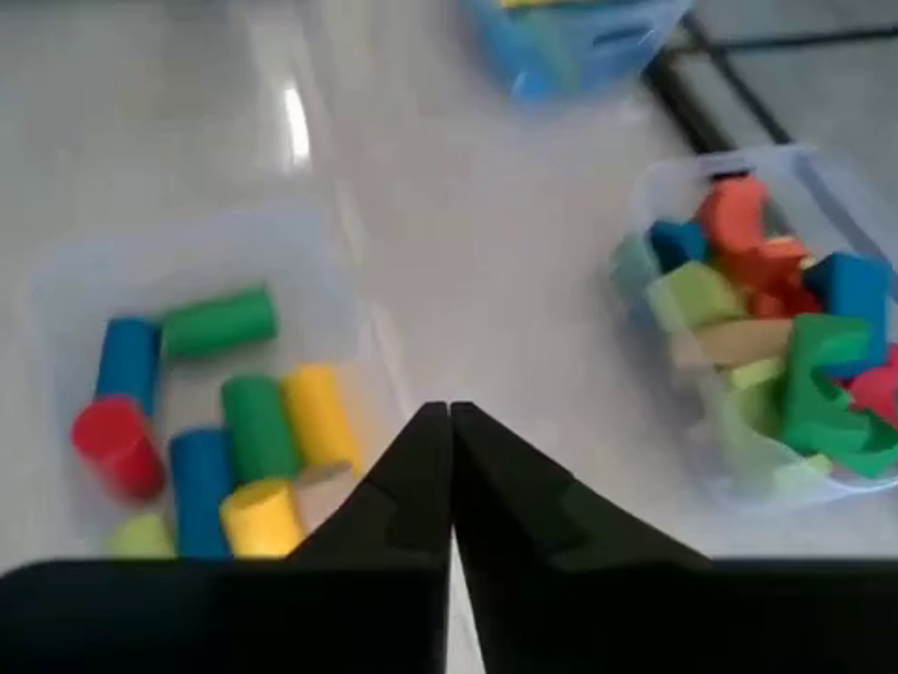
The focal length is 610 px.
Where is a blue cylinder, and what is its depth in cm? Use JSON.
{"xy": [199, 448], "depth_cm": 28.5}
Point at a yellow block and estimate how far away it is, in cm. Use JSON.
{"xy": [322, 429], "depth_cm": 29.9}
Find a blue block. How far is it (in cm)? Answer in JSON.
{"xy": [676, 240], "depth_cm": 36.4}
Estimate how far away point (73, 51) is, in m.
0.460
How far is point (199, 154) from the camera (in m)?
0.422
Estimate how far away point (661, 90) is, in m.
0.505
